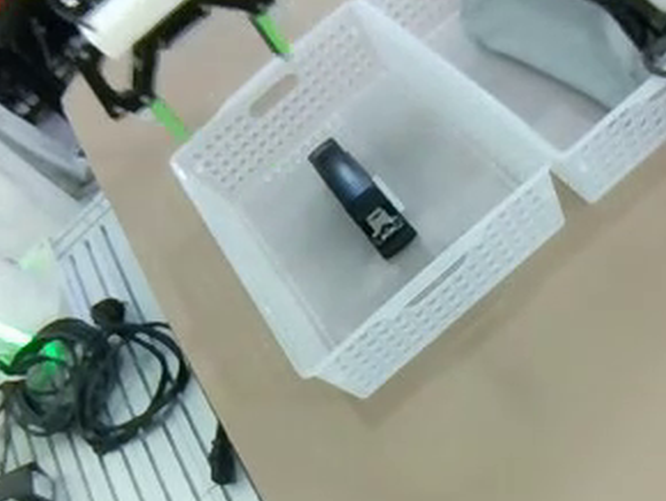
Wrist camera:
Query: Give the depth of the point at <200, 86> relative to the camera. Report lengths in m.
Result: 0.899 meters.
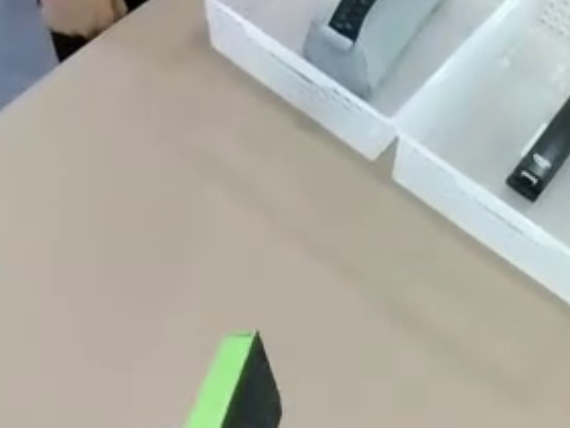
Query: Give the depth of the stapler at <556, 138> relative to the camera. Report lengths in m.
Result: 0.609 meters.
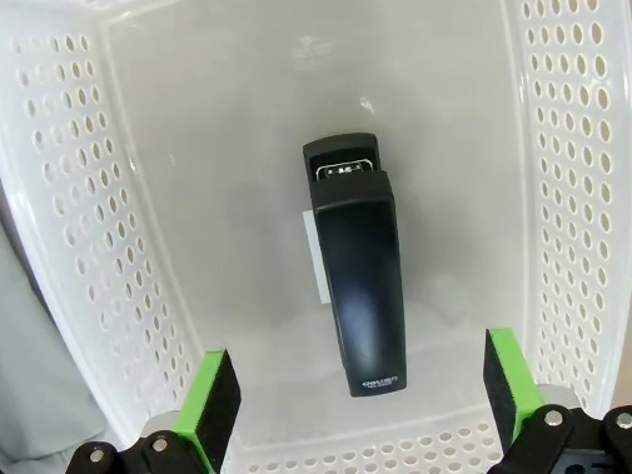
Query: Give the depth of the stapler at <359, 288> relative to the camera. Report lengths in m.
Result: 0.167 meters.
